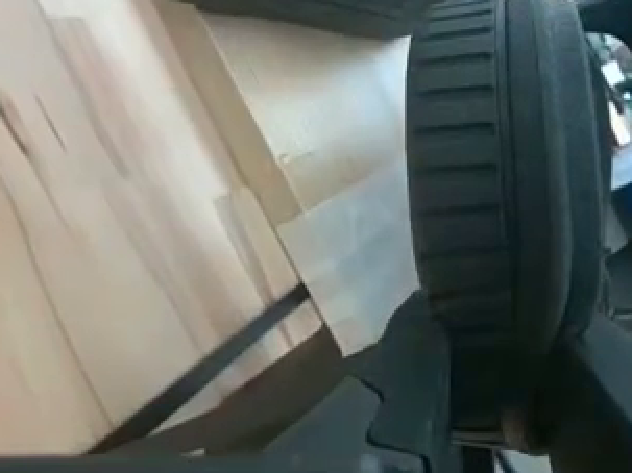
| the spot at (82, 355) camera distance | 308 millimeters. |
| additional distance the spot at (253, 301) beyond the spot at (132, 305) | 70 millimeters. |
| Euclidean the spot at (82, 355)–the spot at (132, 305) | 38 millimeters. |
